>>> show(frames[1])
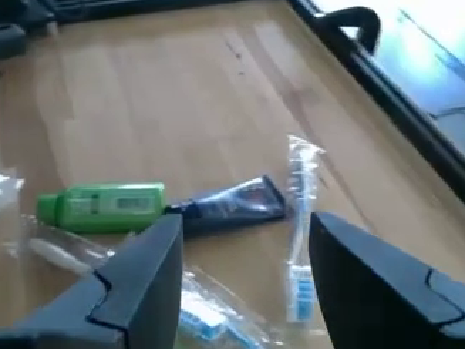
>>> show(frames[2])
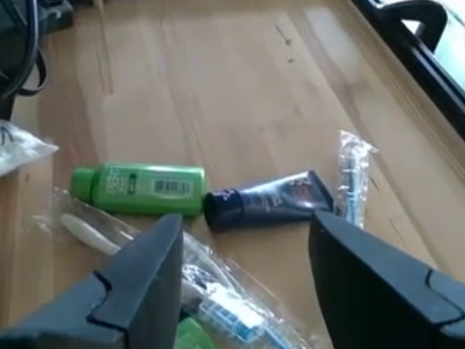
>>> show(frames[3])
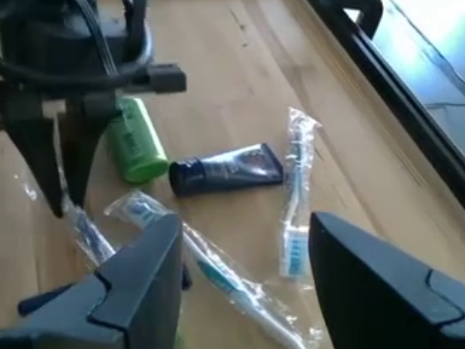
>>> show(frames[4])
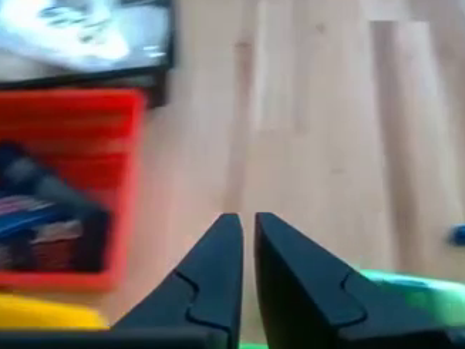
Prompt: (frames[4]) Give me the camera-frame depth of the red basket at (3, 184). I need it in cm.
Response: The red basket at (3, 184) has a depth from the camera of 26.2 cm.

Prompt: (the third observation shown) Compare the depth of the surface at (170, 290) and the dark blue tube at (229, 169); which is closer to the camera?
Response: Looking at the surface at (170, 290) and the dark blue tube at (229, 169), what sits nearer the lens is the surface at (170, 290).

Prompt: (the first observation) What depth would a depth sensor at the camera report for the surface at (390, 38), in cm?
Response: Relative to the camera, the surface at (390, 38) sits at a depth of 213.7 cm.

